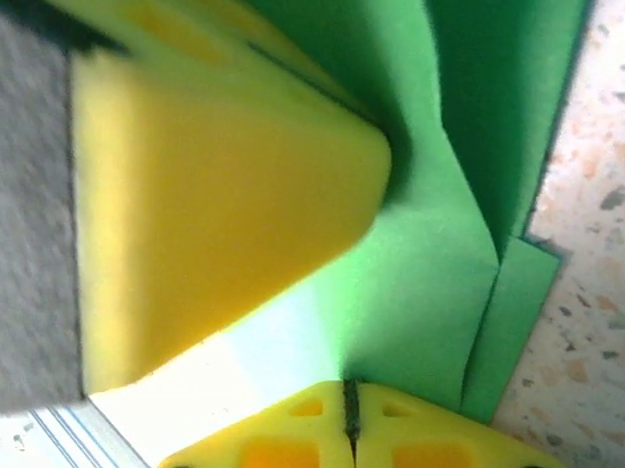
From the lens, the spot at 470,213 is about 2.5 in away.
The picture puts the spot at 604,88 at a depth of 1.9 in.
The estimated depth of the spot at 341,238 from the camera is 2.6 in.
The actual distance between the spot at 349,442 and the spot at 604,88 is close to 2.1 in.
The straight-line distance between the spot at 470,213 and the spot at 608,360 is 0.9 in.
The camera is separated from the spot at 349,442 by 2.8 in.
